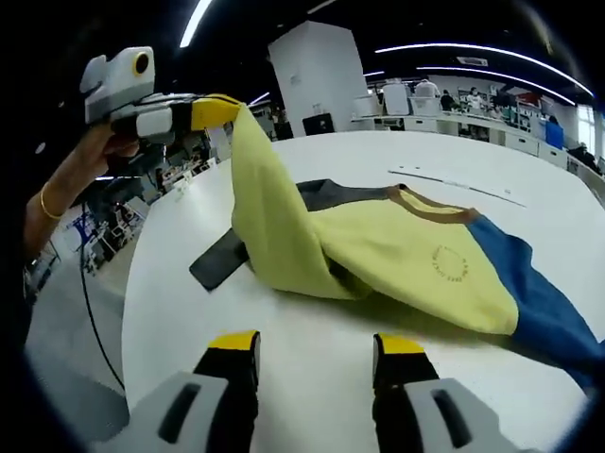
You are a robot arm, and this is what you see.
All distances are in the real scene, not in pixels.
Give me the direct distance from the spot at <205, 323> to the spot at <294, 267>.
About 113 mm.
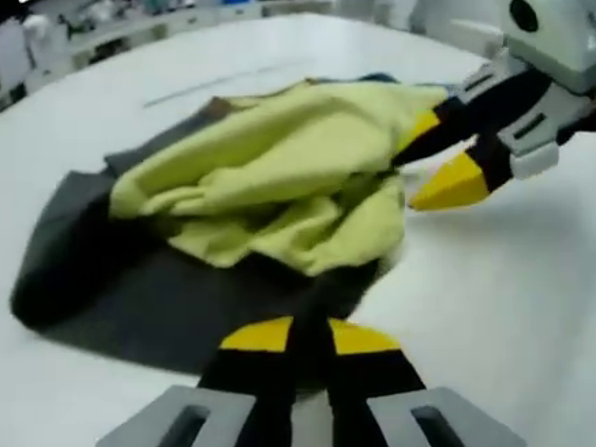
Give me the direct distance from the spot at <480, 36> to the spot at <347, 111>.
About 2131 mm.
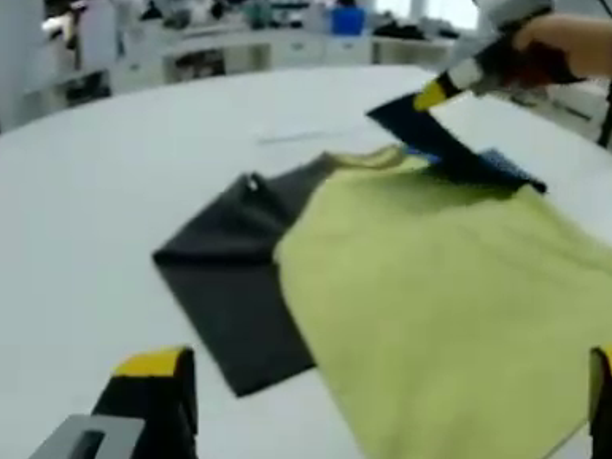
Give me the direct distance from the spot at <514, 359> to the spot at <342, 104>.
About 652 mm.
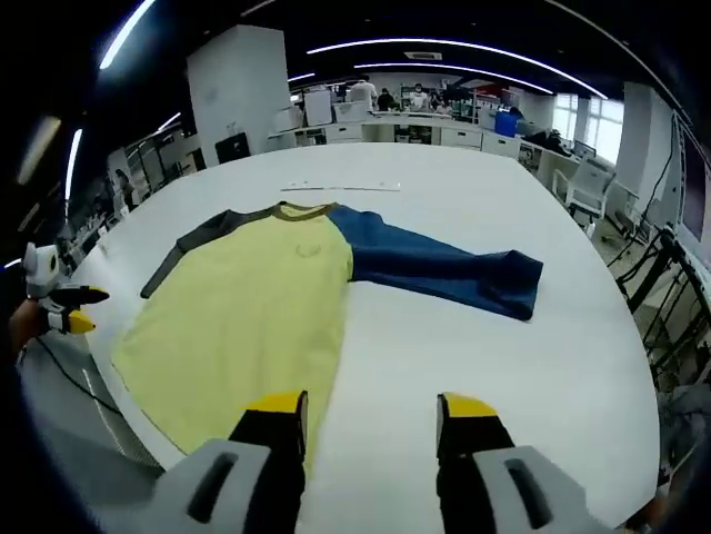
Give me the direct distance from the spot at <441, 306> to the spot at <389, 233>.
About 145 mm.
